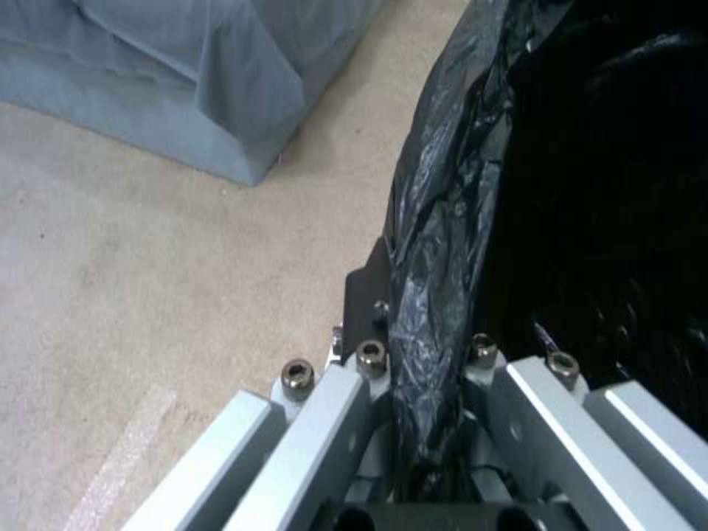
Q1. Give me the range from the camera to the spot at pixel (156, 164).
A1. around 80.4 centimetres

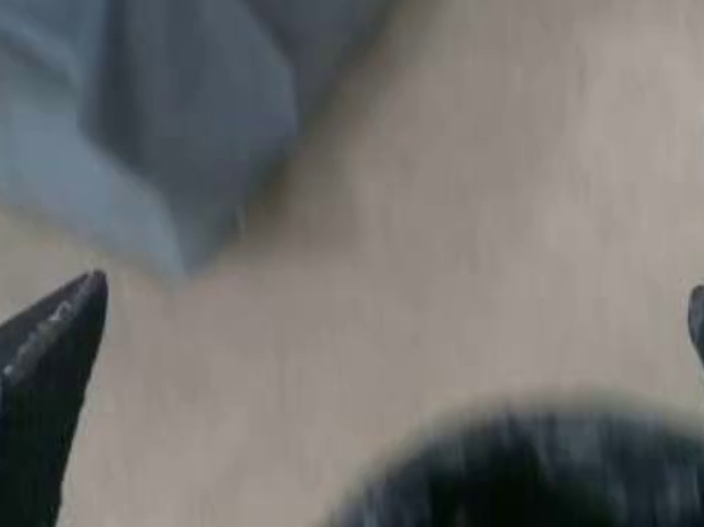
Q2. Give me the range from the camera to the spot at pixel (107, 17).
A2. around 49.2 centimetres

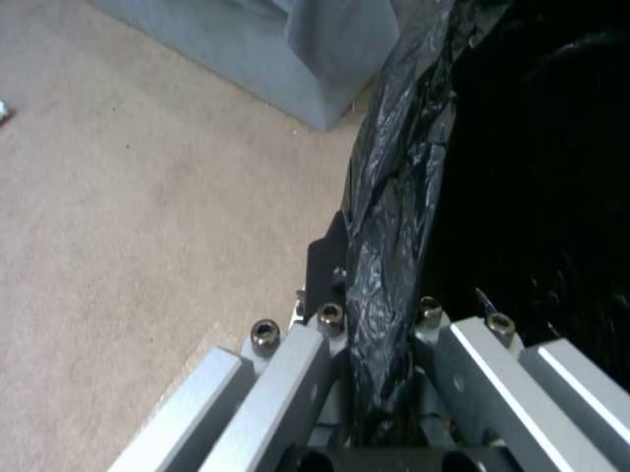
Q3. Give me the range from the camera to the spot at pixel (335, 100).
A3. around 56.3 centimetres

